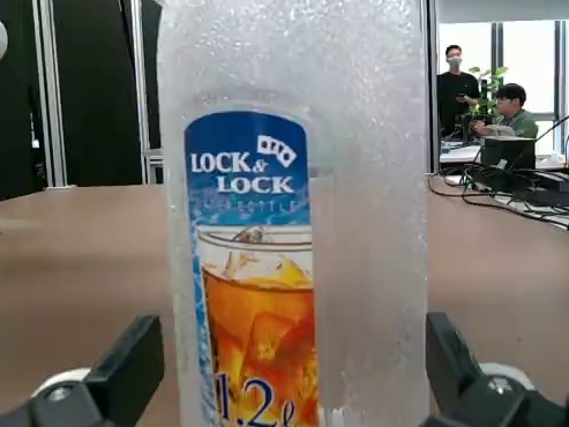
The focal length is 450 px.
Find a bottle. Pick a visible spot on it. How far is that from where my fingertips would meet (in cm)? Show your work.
Where the fingertips would meet: pixel (297, 317), depth ≈ 15.6 cm
Bottle: pixel (293, 87), depth ≈ 11.6 cm
Forward = object depth - fingertip depth = 11.6 - 15.6 = -4.0 cm
Right of the fingertips ≈ 0.1 cm
Down from the fingertips ≈ -7.4 cm
Total distance = √(forward² + right² + down²) = √((-4.0)² + 0.1² + (-7.4)²) = 8.4 cm
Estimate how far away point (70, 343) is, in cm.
35.1
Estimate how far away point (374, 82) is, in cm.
12.5
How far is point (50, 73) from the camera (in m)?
1.386
